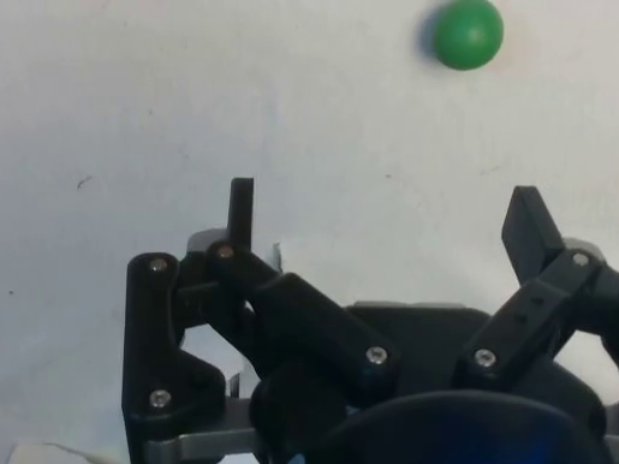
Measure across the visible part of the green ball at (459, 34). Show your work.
Actual size ≈ 4.1 cm
Opposite edges: (434, 34), (503, 34)
Apparent size = 503 - 434 = 69 px
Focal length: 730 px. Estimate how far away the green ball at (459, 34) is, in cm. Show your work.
Depth = focal length · actual size / apparent size = 730 · 4.1 / 69 = 43.4 cm
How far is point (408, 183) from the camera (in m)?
0.546
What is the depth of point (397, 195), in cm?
55.2
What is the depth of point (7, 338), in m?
0.642
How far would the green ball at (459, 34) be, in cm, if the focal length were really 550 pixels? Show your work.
Depth = focal length · actual size / apparent size = 550 · 4.1 / 69 = 32.7 cm
